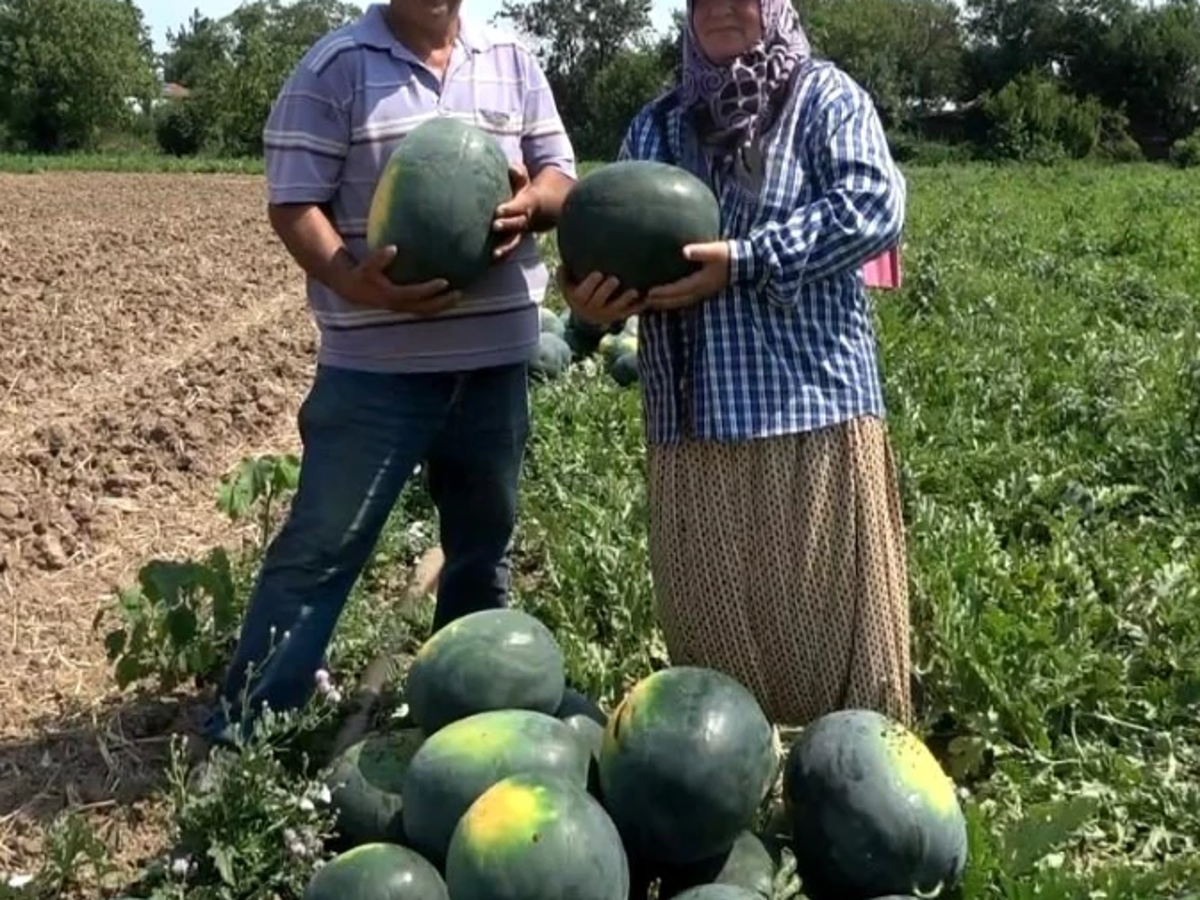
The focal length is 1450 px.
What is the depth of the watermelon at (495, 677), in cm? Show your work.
Opposite edges: (405, 681), (565, 681)
True size: about 33.9 cm
Size in pixels = 565 - 405 = 160 px
Distance = focal length * true size / size in pixels = 1450 * 33.9 / 160 = 307.2 cm
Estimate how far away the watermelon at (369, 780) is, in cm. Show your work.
Opposite edges: (375, 732), (375, 842)
True size: about 22.8 cm
Size in pixels = 842 - 732 = 110 px
Distance = focal length * true size / size in pixels = 1450 * 22.8 / 110 = 300.5 cm
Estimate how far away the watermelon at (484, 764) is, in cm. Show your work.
Opposite edges: (402, 833), (581, 739)
True size: about 38.3 cm
Size in pixels = sqrt((581 - 402)^2 + (833 - 739)^2) = 202 px
Distance = focal length * true size / size in pixels = 1450 * 38.3 / 202 = 274.9 cm
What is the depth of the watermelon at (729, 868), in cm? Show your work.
Opposite edges: (660, 877), (775, 874)
True size: about 22.3 cm
Size in pixels = sqrt((775 - 660)^2 + (877 - 874)^2) = 115 px
Distance = focal length * true size / size in pixels = 1450 * 22.3 / 115 = 281.2 cm
